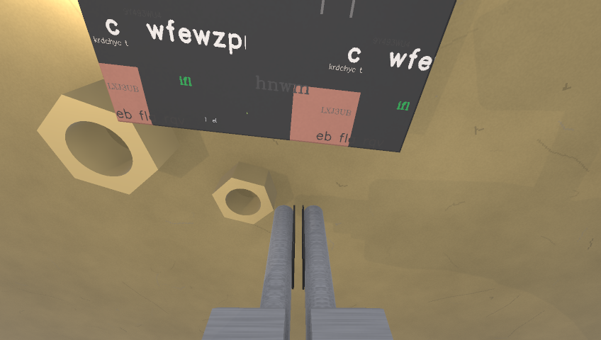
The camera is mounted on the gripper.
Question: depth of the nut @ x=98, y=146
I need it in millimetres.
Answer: 110 millimetres.

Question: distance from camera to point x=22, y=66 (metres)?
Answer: 0.10 metres.

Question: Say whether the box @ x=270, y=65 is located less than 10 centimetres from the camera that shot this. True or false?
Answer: True.

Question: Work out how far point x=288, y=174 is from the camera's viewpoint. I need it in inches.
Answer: 5 inches.

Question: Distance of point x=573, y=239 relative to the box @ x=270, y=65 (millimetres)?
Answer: 189 millimetres.

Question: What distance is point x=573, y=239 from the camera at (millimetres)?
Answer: 140 millimetres.

